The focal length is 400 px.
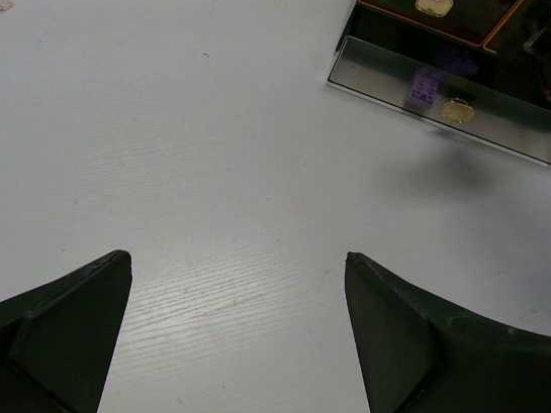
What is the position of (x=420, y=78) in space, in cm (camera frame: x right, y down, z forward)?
(19.6, -17.4, 55.3)

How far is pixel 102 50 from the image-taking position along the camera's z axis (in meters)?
0.487

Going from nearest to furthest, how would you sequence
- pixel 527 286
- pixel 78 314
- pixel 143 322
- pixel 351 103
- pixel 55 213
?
pixel 78 314 → pixel 143 322 → pixel 55 213 → pixel 527 286 → pixel 351 103

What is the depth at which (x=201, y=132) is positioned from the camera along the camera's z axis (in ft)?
1.515

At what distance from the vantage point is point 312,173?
469 millimetres

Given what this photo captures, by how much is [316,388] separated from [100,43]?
0.472 metres

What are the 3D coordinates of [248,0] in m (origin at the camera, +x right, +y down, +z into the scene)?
(-0.040, -0.303, 0.586)

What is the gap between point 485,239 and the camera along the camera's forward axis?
1.570ft

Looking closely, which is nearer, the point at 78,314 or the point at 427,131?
the point at 78,314

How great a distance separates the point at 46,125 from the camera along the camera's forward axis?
422 millimetres

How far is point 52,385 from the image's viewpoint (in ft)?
0.289

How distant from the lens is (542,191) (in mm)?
534

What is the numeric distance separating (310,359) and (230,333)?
3.14 inches

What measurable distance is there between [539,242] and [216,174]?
39.5 cm

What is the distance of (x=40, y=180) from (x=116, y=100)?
0.424 ft

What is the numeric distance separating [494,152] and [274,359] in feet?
1.338

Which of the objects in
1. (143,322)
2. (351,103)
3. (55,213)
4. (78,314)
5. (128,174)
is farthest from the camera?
(351,103)

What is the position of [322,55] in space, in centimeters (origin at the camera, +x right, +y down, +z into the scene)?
(6.5, -21.3, 56.6)

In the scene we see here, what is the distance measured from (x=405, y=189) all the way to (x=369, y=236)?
0.284ft

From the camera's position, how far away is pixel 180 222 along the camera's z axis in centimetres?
40.5

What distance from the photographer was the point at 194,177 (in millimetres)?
433

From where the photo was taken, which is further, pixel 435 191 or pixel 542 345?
pixel 435 191

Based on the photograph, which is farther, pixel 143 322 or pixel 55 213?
pixel 55 213
